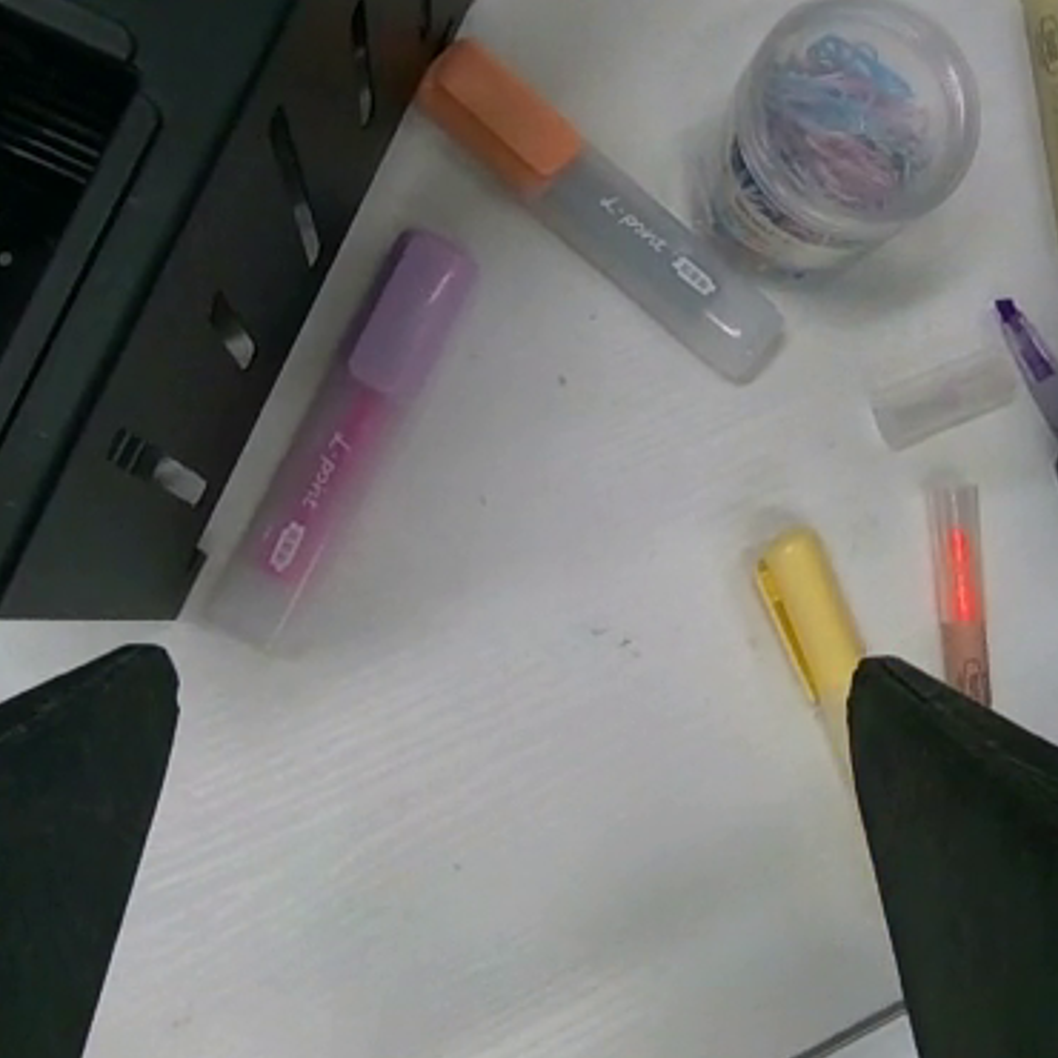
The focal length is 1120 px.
- the pink marker at pixel (421, 293) long side (centimetres): 11.5
- true width of the pink marker at pixel (421, 293) (centimetres): 2.0
- Euclidean distance the pink marker at pixel (421, 293) to the pink-orange pen at pixel (953, 501) (centimetres): 15.8
